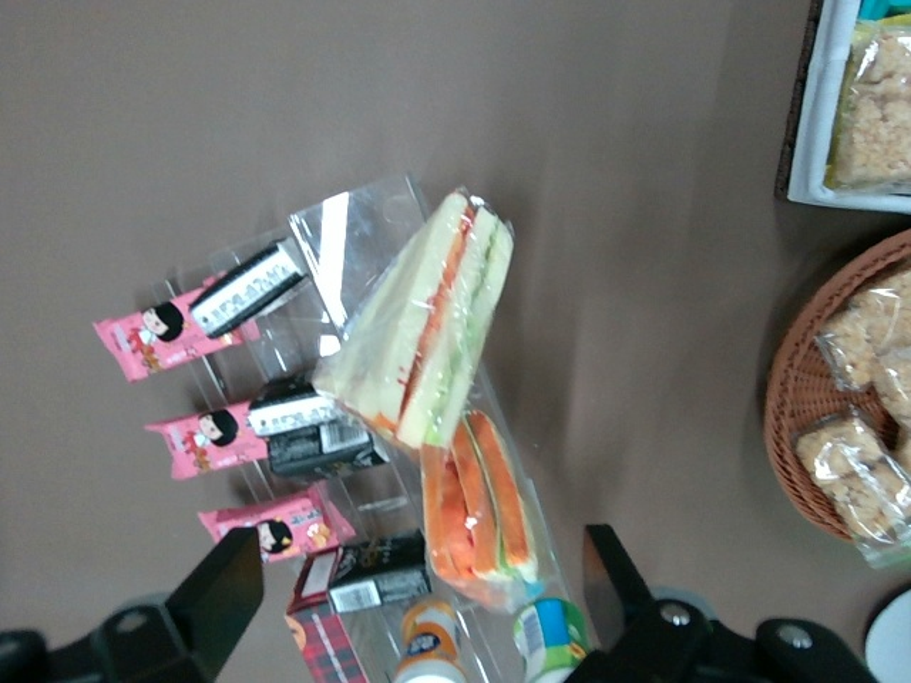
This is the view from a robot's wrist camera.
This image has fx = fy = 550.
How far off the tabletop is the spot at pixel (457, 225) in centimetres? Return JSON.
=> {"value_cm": 17.6}
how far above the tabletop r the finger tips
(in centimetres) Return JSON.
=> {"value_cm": 34.3}
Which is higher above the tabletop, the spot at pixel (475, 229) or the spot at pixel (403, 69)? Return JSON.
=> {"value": "spot at pixel (475, 229)"}
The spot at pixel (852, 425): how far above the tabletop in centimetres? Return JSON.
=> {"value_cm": 5.1}
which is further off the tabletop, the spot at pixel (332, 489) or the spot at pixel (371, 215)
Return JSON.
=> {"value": "spot at pixel (371, 215)"}
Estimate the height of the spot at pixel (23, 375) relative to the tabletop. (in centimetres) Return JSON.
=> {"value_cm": 0.0}
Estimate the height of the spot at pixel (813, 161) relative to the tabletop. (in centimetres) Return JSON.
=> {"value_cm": 4.9}
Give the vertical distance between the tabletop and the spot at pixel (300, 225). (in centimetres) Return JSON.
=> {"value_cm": 14.9}
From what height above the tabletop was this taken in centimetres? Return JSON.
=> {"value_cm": 48.1}
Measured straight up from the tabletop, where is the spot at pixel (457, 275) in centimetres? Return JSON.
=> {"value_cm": 19.9}
